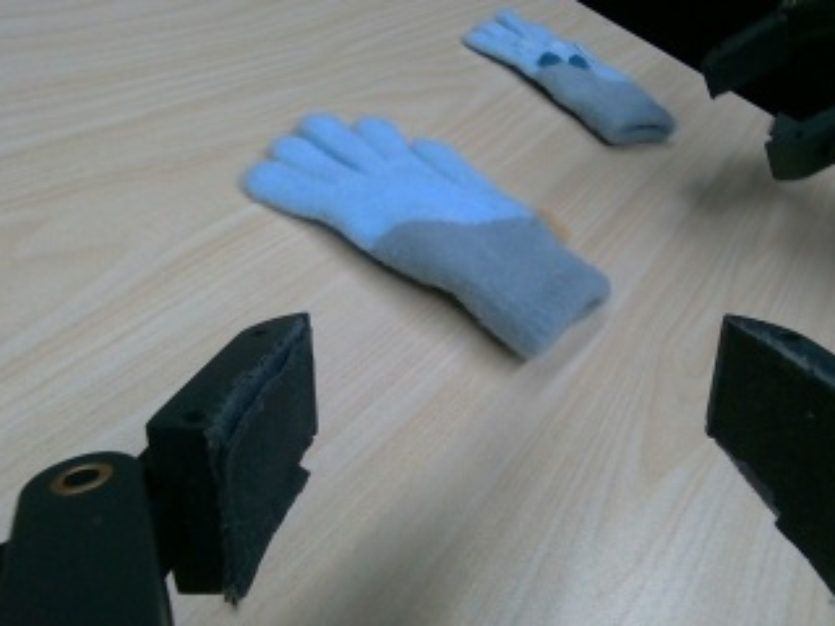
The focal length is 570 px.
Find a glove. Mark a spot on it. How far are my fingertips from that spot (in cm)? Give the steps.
Where the fingertips would meet: pixel (513, 350), depth: about 11.4 cm
Glove: pixel (390, 189), depth: about 21.0 cm
Forward = object depth - fingertip depth = 21.0 - 11.4 = 9.6 cm
Right of the fingertips: about -3.7 cm
Down from the fingertips: about -5.4 cm
Straight-line distance = sqrt(forward^2 + right^2 + down^2) = sqrt(9.6^2 + (-3.7)^2 + (-5.4)^2) = 11.6 cm
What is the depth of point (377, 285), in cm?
19.2
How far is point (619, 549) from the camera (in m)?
0.155
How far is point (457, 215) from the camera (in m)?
0.209
